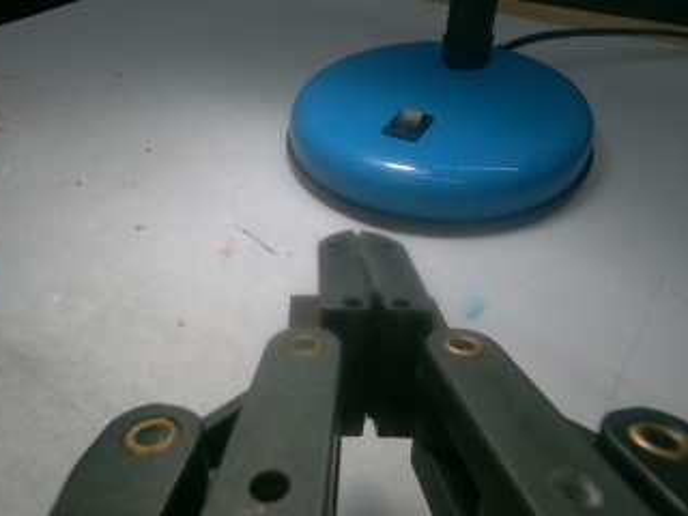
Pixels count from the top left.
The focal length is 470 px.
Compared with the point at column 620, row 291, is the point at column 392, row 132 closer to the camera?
no
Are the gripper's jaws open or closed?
The gripper's jaws are closed.
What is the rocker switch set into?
the round lamp-like base
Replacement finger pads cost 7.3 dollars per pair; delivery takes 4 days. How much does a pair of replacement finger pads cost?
A pair of replacement finger pads costs 7.3 dollars.
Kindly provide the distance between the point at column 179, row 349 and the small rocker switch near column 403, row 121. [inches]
5.0 inches
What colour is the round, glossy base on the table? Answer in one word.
Blue
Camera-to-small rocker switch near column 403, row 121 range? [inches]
7.8 inches
